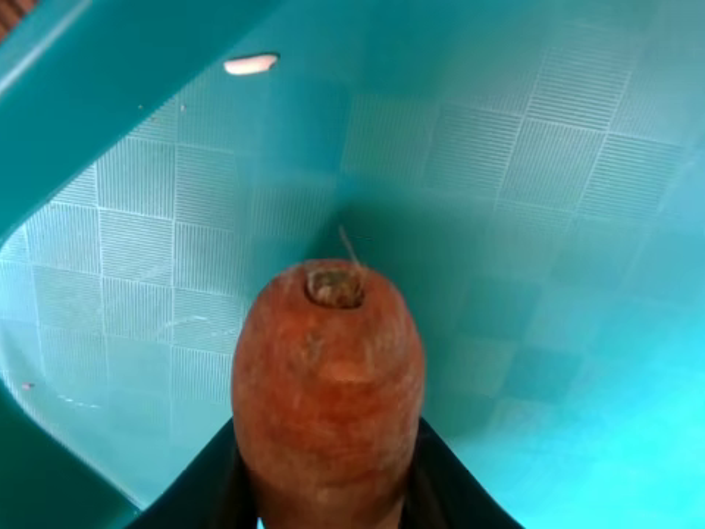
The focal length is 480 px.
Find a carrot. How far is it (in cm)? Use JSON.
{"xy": [329, 362], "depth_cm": 6.6}
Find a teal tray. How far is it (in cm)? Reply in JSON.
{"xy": [538, 144], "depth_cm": 7.2}
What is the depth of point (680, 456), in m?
0.097
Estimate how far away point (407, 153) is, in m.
0.073
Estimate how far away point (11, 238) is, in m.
0.082
